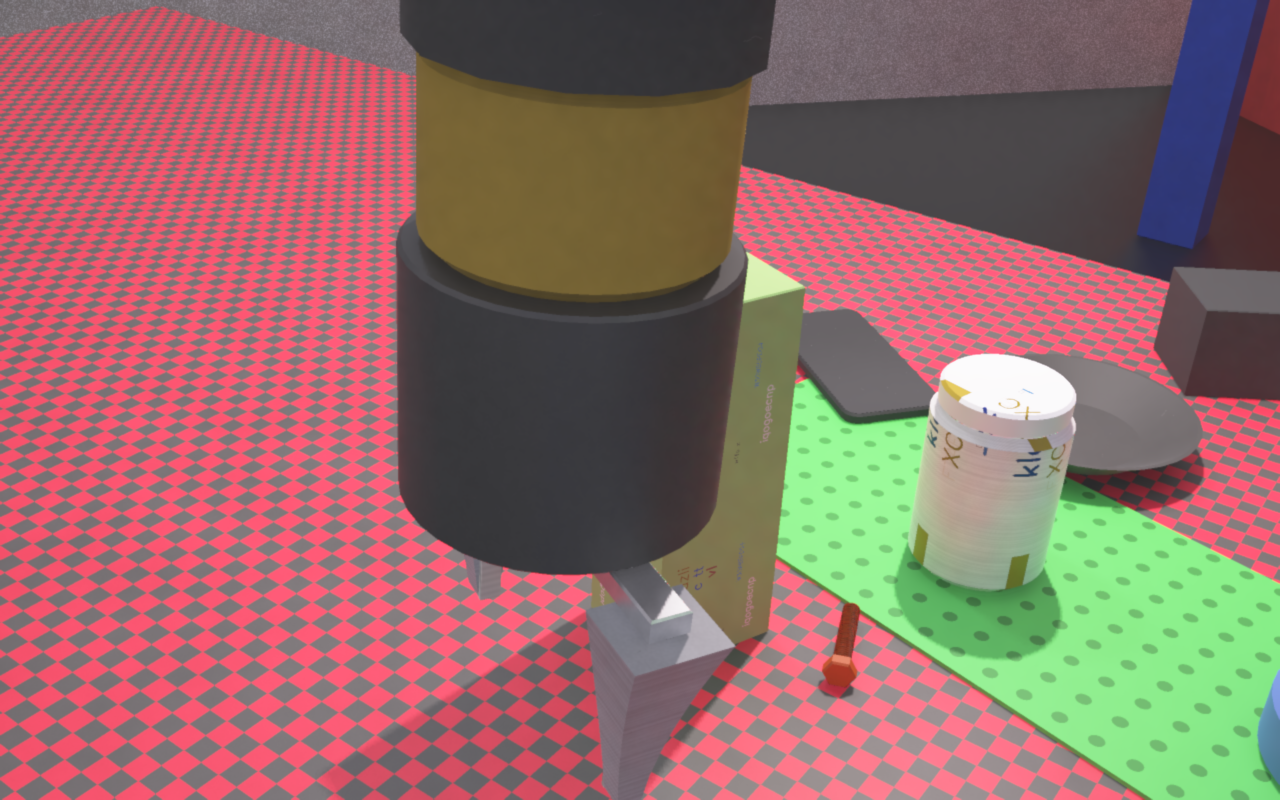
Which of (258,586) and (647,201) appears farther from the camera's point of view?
(258,586)

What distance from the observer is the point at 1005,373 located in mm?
752

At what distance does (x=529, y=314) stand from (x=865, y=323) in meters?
0.828

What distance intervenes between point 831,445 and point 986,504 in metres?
0.181

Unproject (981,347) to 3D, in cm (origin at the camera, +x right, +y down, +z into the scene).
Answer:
(26.6, -4.1, 104.6)

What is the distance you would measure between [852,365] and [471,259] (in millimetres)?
760

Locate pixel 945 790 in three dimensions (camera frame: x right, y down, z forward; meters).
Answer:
(0.145, 0.185, 0.637)

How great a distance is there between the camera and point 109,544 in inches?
30.73

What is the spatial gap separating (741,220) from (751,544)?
61.5 centimetres

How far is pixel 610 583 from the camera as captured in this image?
0.280 m

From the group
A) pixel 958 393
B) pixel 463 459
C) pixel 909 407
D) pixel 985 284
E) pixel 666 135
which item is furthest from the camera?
pixel 985 284

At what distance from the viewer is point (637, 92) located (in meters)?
0.228

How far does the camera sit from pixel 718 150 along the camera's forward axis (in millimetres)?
248

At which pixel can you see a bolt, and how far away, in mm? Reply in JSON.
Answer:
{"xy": [843, 649], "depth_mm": 705}

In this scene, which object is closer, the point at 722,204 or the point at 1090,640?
the point at 722,204

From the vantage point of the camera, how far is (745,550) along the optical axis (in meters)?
0.694

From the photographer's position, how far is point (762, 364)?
0.640m

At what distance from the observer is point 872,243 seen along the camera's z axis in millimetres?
1221

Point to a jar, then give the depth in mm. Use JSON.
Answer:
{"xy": [992, 471], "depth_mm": 725}
